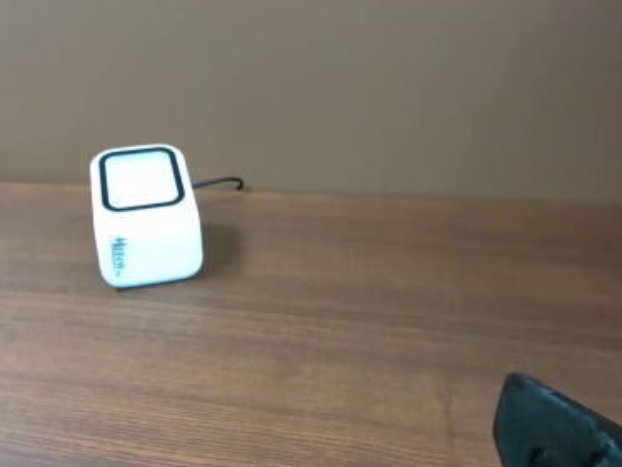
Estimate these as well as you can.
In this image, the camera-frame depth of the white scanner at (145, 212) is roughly 46.9 cm.
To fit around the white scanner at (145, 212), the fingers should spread 8.7 cm.
